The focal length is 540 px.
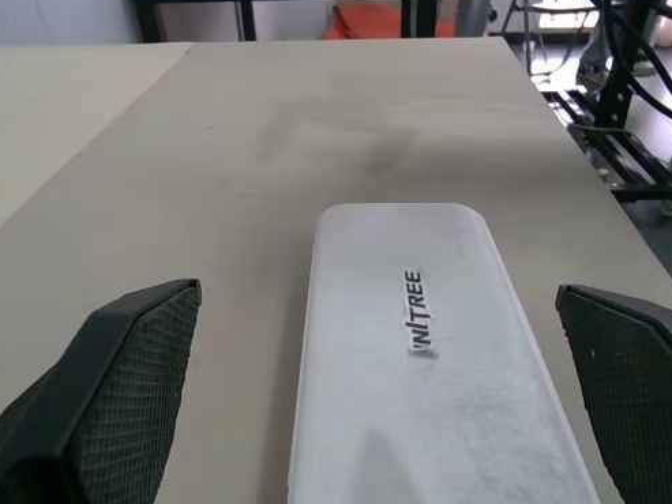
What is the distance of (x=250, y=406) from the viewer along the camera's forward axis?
0.620 ft

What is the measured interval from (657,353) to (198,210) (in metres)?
0.284

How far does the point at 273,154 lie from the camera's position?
0.387 metres

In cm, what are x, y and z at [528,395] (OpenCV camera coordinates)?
(5.9, 4.4, 16.2)

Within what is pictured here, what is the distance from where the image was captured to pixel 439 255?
234mm

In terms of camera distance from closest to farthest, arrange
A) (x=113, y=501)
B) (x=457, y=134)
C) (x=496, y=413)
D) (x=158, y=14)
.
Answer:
(x=113, y=501), (x=496, y=413), (x=457, y=134), (x=158, y=14)

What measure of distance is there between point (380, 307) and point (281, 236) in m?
0.102

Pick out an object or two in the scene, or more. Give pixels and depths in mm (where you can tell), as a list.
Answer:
- white pencil case (434, 407): 162 mm
- beige table (181, 142)

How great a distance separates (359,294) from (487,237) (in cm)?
7.4

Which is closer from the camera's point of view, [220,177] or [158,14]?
[220,177]

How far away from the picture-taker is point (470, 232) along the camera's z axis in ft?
0.817

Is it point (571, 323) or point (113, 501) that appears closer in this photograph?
point (113, 501)

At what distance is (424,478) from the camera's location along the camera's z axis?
14.1 centimetres

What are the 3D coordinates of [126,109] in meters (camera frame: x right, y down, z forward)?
(-0.184, -0.125, 0.474)

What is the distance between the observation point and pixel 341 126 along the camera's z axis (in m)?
0.425

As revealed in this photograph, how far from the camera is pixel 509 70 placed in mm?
537

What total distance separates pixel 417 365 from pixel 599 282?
127 millimetres

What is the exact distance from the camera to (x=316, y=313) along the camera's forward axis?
202mm
